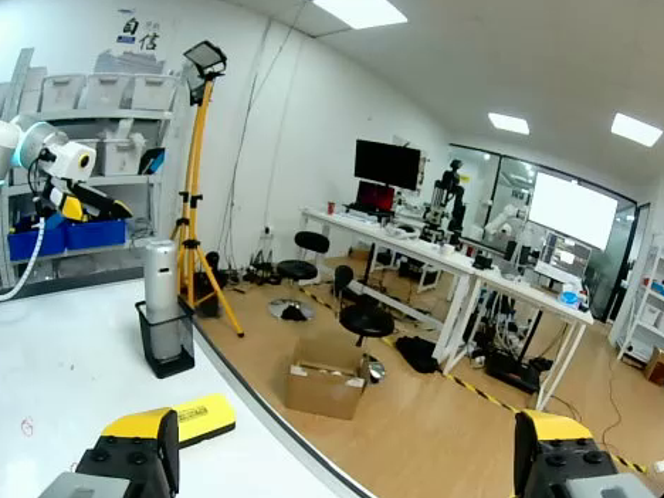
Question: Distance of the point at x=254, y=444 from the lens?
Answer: The point at x=254, y=444 sits about 29.7 cm away.

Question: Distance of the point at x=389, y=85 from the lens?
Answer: The point at x=389, y=85 sits about 385.4 cm away.

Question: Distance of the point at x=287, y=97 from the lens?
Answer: The point at x=287, y=97 sits about 279.1 cm away.

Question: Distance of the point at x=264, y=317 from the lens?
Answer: The point at x=264, y=317 sits about 217.5 cm away.

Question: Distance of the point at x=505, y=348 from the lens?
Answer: The point at x=505, y=348 sits about 221.2 cm away.

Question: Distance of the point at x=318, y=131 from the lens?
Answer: The point at x=318, y=131 sits about 322.5 cm away.

